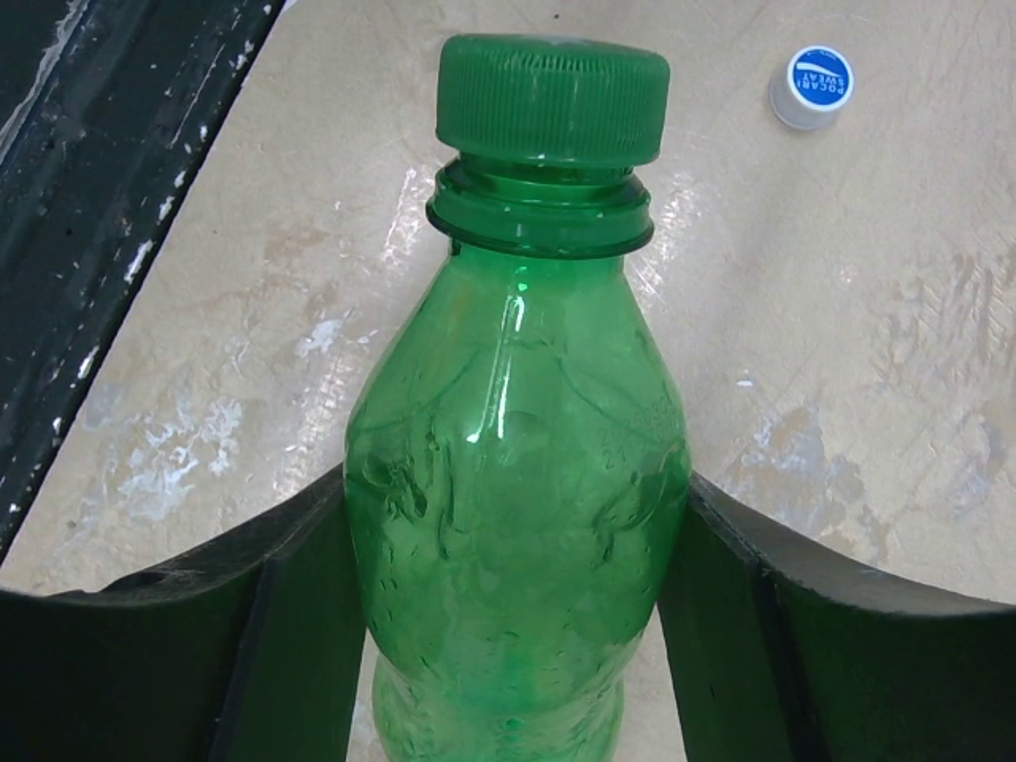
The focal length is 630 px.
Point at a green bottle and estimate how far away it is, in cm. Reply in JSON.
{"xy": [519, 467], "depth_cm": 9.1}
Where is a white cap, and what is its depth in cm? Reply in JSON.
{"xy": [810, 91], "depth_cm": 25.4}
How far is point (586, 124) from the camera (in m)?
0.073
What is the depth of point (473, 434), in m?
0.091
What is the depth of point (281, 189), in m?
0.248
